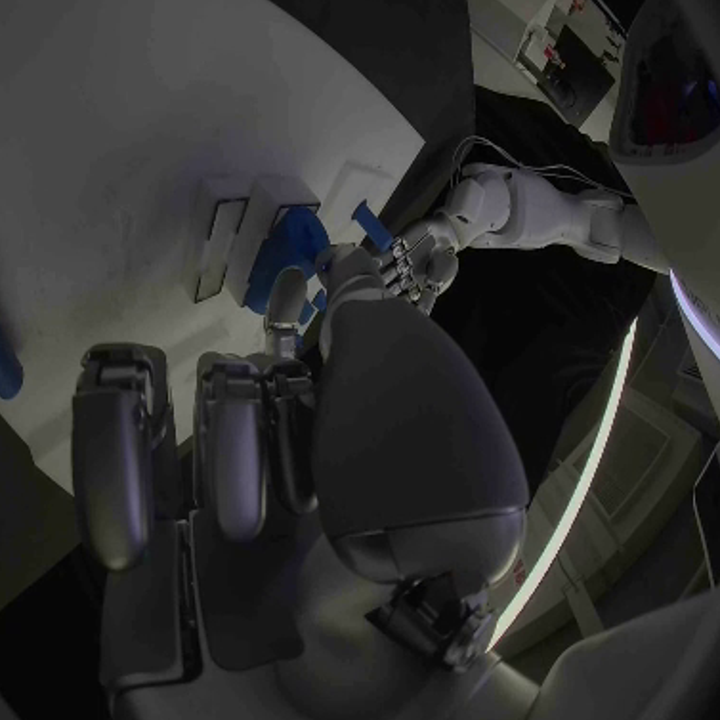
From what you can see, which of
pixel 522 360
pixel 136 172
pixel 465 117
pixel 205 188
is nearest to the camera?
pixel 136 172

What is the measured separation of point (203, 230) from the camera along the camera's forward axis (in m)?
0.106

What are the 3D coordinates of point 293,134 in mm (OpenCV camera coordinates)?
(-35, -103, 120)

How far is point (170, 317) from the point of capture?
136 millimetres

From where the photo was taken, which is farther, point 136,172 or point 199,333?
point 199,333

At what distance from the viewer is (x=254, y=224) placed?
0.131 meters

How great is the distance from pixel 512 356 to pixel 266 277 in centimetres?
101.8

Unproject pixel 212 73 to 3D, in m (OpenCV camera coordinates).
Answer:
(-0.052, -0.085, 0.060)

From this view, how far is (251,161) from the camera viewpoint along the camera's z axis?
0.356 ft

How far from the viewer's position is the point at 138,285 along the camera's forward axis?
97 millimetres

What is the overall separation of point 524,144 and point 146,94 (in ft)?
4.719

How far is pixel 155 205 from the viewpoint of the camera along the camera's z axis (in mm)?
78

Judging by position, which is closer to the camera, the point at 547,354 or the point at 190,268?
the point at 190,268

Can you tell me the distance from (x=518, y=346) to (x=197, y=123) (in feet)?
3.630

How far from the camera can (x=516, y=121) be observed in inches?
36.31

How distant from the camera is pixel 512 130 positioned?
93.2 cm

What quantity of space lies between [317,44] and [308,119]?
1.48 inches

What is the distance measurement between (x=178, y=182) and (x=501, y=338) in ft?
3.448

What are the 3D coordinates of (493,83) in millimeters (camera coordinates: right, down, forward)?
(775, -1141, 967)

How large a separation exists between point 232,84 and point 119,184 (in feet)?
0.182

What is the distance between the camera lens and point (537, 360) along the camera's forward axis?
94.1 centimetres

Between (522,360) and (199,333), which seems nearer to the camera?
(199,333)

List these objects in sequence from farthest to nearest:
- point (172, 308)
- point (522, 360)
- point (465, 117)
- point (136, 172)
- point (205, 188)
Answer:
point (522, 360) → point (465, 117) → point (172, 308) → point (205, 188) → point (136, 172)
